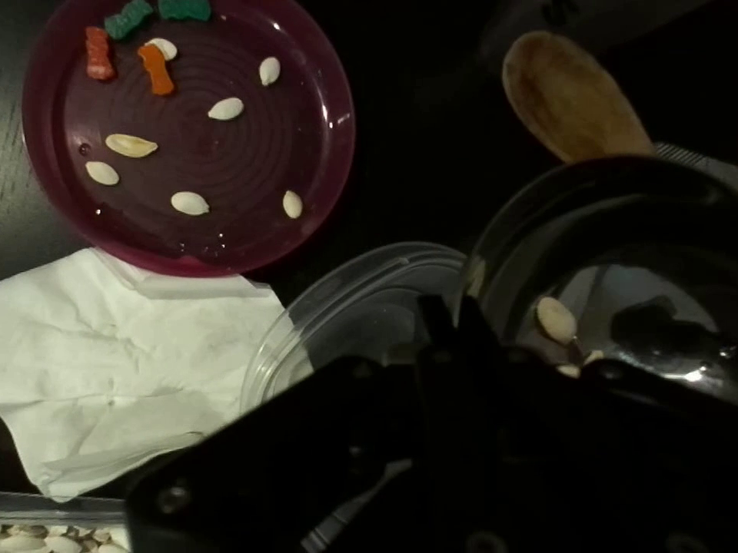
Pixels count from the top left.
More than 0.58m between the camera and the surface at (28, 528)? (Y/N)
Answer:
N
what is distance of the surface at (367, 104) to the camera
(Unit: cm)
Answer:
37.1cm
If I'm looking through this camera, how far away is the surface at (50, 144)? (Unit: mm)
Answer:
311mm
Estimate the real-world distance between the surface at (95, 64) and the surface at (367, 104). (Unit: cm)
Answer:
16.6cm
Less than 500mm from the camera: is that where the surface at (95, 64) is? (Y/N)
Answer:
Y
